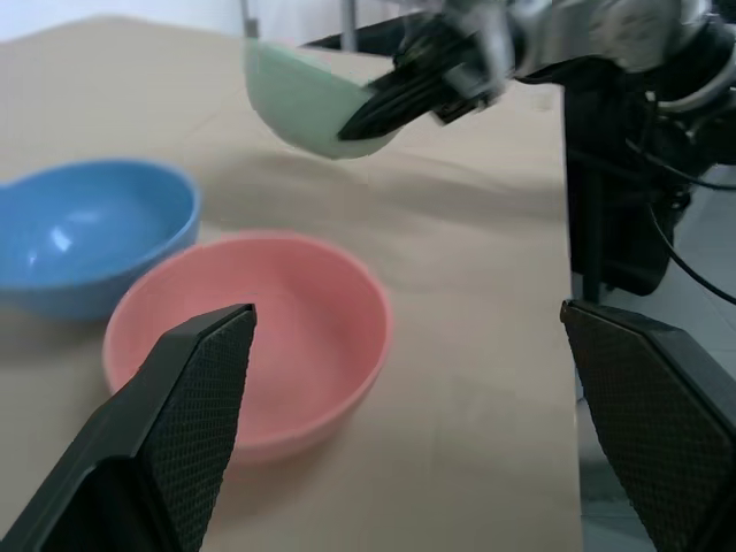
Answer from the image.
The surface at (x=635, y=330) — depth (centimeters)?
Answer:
about 7.6 cm
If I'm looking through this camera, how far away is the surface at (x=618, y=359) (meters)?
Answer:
about 0.080 m
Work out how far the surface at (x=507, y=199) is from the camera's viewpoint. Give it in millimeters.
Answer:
about 410 mm
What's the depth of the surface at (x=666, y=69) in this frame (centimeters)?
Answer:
about 31.5 cm
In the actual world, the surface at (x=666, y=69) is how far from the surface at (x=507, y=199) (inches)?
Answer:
about 5.8 in
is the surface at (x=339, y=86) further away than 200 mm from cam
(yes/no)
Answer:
yes
